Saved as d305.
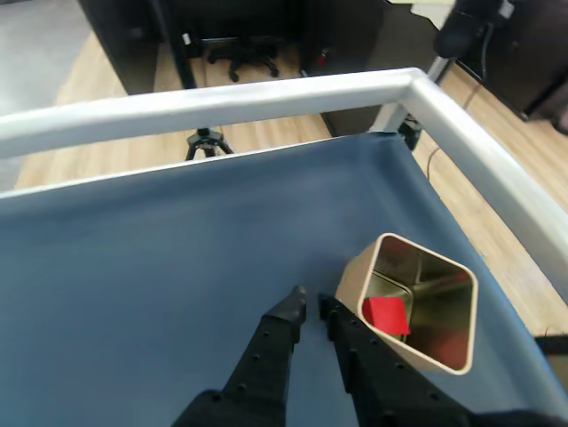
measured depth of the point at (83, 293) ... 20 cm
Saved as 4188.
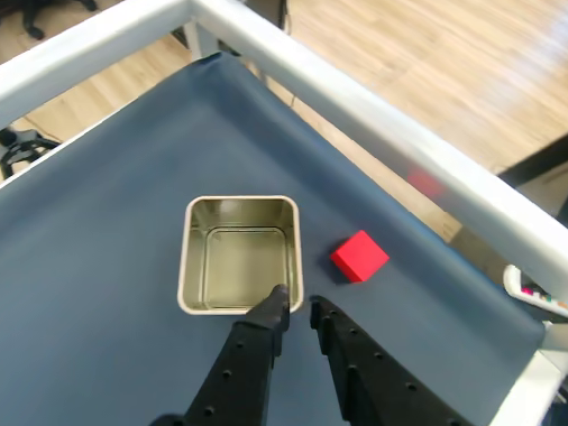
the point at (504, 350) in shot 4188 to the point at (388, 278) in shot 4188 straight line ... 10 cm
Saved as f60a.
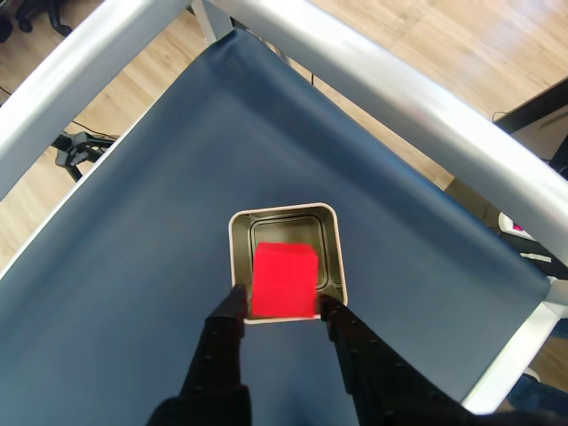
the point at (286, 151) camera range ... 21 cm
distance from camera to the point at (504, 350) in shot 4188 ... 24 cm
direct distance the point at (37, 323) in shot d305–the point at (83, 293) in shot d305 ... 4 cm
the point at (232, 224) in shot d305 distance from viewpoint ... 24 cm
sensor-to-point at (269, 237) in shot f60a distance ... 19 cm
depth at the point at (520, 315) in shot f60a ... 20 cm
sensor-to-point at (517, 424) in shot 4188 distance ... 23 cm
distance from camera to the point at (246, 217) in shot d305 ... 24 cm
